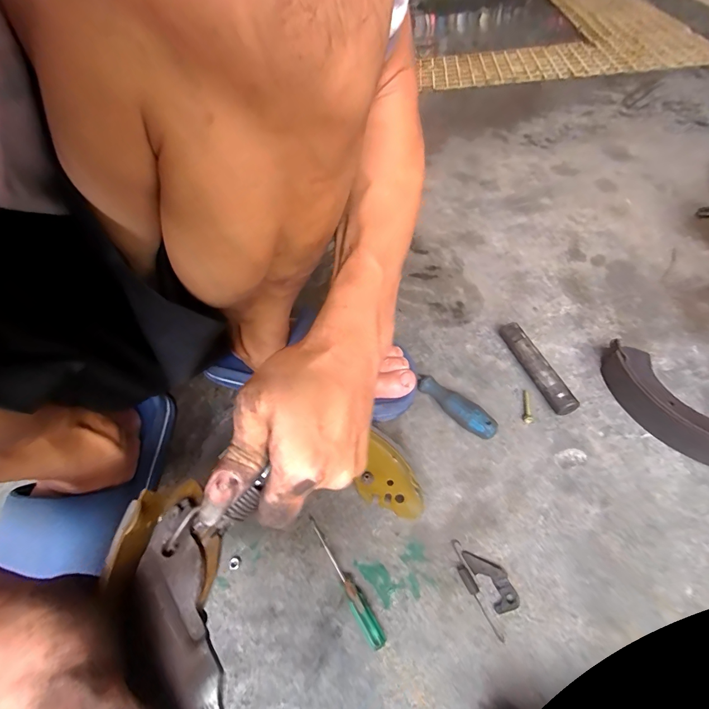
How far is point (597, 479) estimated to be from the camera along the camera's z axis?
356 mm

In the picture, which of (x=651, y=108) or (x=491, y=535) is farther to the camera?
(x=651, y=108)

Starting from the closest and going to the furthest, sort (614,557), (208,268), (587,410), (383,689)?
1. (208,268)
2. (383,689)
3. (614,557)
4. (587,410)

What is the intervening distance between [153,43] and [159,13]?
1.1 cm

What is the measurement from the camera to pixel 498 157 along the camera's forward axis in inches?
30.11

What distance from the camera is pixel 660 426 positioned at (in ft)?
1.196

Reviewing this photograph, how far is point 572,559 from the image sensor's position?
31.9 centimetres

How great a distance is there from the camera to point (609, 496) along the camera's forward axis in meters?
0.346

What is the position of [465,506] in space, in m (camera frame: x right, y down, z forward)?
(0.109, 0.149, 0.356)

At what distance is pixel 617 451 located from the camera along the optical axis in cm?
37.1

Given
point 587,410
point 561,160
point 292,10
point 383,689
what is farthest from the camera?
point 561,160

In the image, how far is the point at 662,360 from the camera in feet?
1.402

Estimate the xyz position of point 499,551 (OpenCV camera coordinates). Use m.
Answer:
(0.132, 0.179, 0.330)

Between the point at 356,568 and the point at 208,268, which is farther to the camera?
the point at 356,568

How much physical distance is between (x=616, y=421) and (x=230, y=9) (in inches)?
18.10

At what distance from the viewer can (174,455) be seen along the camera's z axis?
17.00 inches

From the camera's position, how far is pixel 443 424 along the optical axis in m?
0.411

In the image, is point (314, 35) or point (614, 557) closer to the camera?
point (314, 35)

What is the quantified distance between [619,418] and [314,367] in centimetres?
36.4

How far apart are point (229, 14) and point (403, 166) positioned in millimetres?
197

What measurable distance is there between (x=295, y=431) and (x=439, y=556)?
0.232 metres

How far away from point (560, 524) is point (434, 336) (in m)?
0.252

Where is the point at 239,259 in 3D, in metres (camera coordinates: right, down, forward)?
(-0.060, -0.050, 0.190)
